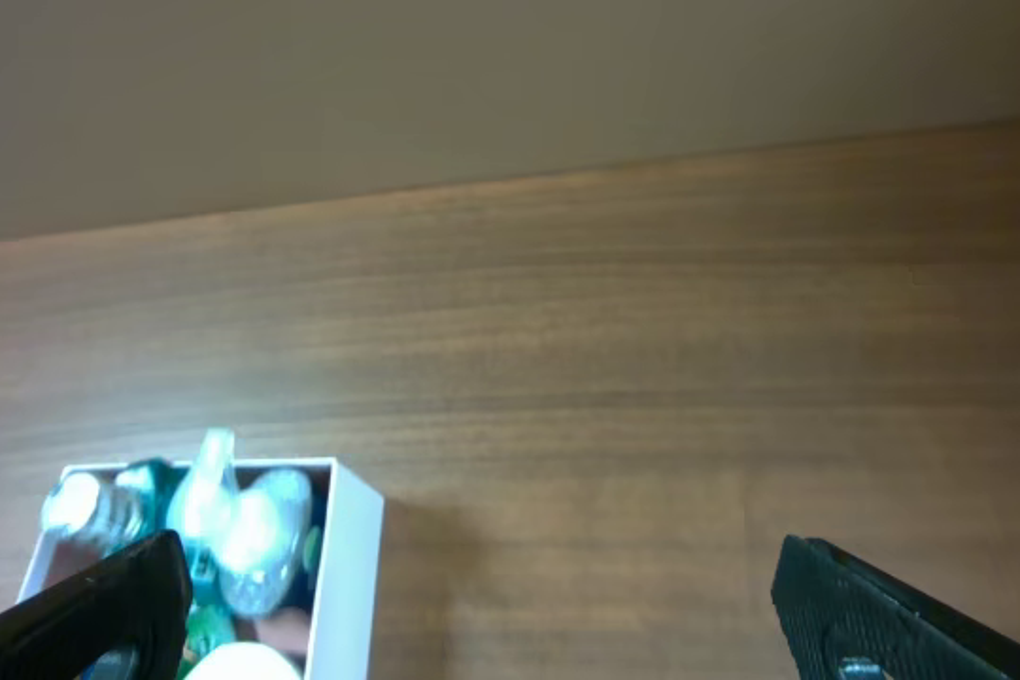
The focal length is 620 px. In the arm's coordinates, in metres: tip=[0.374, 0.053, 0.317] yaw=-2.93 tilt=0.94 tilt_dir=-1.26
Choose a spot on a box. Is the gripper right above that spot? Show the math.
Box: at (340, 626)
Where the gripper would land: (570, 646)
Error right in the picture: about -0.130 m
Error up in the picture: about 0.008 m
Picture right, in the arm's axes = (cos(yaw), sin(yaw)) = (cos(-2.93), sin(-2.93)) = (-0.978, -0.210)
Picture up, in the arm's axes = (-sin(yaw), cos(yaw)) = (0.210, -0.978)
Move = error right * picture right + error up * picture up = -0.130 * (-0.978, -0.210) + 0.008 * (0.210, -0.978) = (0.129, 0.019) m
Goal = tip + move = (0.374, 0.053) + (0.129, 0.019) = (0.503, 0.072) m
Distance to move = sqrt(0.129^2 + 0.019^2) = 0.130 m
Lined up (within 0.02 m)? 0.130 >= 0.02, so no
